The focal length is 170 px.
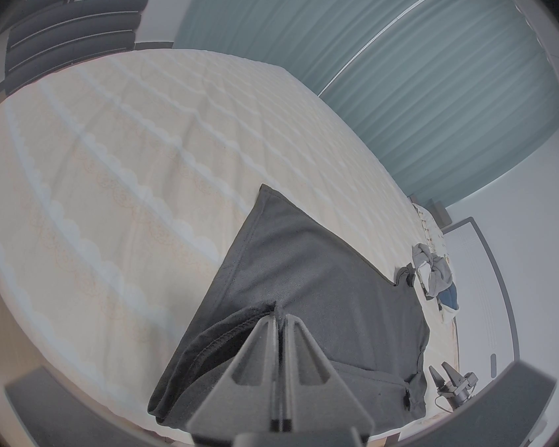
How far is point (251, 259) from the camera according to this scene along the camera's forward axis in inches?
7.00

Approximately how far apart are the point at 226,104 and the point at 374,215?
481mm

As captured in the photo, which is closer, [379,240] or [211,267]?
[211,267]

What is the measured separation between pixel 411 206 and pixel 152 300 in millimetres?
1548

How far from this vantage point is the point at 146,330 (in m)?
0.097

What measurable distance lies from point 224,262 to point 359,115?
163.3 centimetres

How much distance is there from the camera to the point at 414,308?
381mm

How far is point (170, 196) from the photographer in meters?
0.159

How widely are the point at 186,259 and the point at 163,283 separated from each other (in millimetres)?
30

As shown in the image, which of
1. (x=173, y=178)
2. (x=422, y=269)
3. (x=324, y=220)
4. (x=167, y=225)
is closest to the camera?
(x=167, y=225)

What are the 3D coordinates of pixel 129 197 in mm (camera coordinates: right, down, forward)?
(-144, -26, 132)

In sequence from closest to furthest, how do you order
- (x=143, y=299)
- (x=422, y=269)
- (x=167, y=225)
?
1. (x=143, y=299)
2. (x=167, y=225)
3. (x=422, y=269)

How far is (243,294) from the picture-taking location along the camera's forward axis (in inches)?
6.05

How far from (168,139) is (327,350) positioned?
329 mm

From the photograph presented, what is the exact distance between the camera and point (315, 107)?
0.721m

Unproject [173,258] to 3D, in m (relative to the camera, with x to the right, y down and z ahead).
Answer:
(-0.095, 0.031, 0.137)

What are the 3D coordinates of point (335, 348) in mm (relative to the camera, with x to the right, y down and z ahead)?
(71, 157, 178)

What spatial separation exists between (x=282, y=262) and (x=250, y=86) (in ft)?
1.664

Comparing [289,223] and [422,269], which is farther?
[422,269]

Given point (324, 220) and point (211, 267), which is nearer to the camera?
point (211, 267)

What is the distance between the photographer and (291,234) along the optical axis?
0.225 m

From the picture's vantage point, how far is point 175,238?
0.479 feet

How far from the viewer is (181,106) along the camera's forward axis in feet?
0.739
